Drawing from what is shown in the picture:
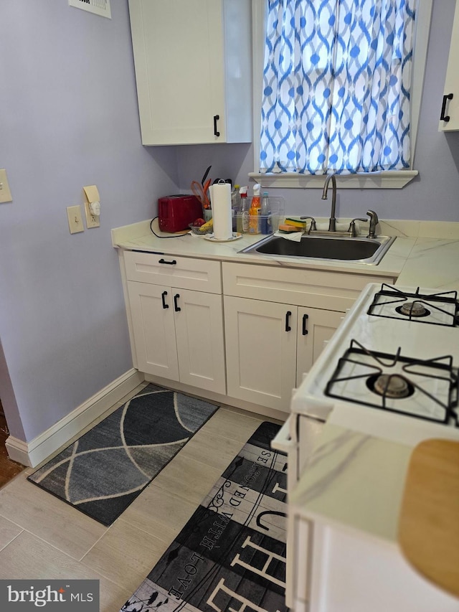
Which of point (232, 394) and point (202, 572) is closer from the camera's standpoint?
point (202, 572)

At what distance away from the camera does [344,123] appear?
2.12 meters

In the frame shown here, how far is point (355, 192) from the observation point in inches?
88.2

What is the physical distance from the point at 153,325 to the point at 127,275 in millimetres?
322

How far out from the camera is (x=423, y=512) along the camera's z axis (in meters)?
0.59

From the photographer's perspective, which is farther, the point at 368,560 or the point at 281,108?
the point at 281,108

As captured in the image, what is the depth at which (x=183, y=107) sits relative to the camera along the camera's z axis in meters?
2.20

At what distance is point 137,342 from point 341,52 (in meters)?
1.89

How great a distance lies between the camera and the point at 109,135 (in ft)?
7.16

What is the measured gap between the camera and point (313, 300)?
188 cm

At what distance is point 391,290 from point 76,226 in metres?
1.50

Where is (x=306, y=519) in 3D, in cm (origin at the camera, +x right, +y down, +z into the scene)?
(12, 32, 63)

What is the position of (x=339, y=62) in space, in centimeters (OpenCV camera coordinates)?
(55, -121, 206)

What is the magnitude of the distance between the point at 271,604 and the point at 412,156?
2.00 metres

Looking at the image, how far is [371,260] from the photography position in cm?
179

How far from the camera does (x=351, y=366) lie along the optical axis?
3.14ft

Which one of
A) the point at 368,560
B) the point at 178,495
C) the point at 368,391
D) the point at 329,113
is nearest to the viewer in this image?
the point at 368,560

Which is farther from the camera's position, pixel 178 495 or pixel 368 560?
pixel 178 495

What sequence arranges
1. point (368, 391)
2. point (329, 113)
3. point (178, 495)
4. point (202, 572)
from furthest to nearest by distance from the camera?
point (329, 113) > point (178, 495) > point (202, 572) > point (368, 391)

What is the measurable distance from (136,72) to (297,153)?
98 cm

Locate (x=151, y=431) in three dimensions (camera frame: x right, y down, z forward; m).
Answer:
(-0.41, 0.66, 2.19)

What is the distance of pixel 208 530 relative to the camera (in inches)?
63.5

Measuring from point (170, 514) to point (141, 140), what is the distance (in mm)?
1950
